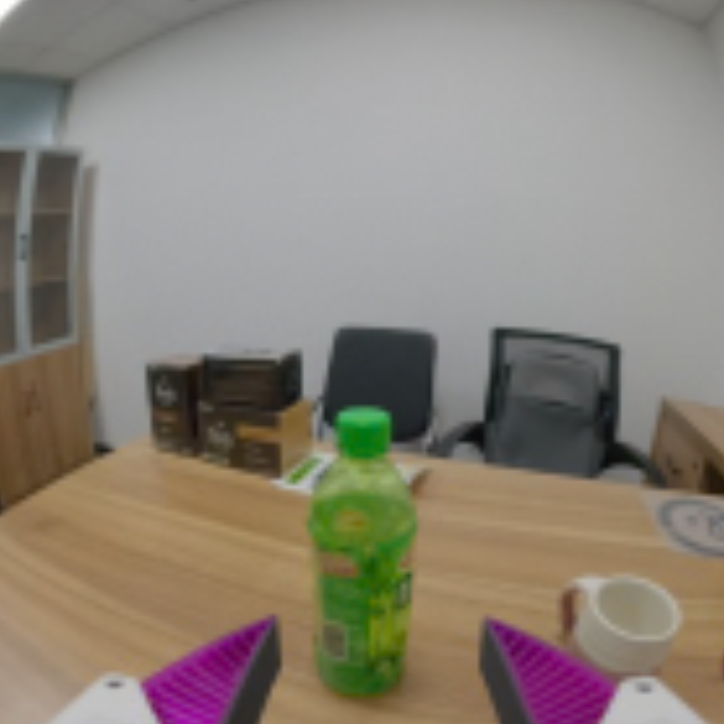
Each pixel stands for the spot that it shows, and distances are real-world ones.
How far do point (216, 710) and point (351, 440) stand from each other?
176mm

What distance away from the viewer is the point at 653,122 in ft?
4.320

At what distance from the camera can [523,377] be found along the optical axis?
1224mm

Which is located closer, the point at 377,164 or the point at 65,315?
the point at 377,164

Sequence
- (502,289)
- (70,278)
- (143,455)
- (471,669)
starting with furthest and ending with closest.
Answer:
(70,278), (502,289), (143,455), (471,669)

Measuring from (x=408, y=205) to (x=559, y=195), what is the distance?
0.580 meters

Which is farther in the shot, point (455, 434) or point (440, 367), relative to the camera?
point (440, 367)

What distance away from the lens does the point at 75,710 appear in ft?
0.198

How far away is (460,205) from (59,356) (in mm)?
2279

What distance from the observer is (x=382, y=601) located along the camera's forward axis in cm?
25.0

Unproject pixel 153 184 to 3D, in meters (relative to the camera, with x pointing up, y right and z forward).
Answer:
(0.989, -1.094, 2.109)

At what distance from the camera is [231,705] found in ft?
0.262

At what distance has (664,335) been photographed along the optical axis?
1445 millimetres

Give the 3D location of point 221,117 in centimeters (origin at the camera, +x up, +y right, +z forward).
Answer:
(123.9, -68.4, 192.3)

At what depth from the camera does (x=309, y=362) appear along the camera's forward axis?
1.933m

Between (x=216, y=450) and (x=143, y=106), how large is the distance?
2.413 meters

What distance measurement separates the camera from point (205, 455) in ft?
2.279

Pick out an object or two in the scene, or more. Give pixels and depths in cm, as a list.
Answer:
- green plastic bottle (362, 559): 24.2 cm
- wooden cabinet (23, 320): 206.5 cm
- white cup (627, 617): 27.5 cm
- wooden table (106, 580): 38.3 cm
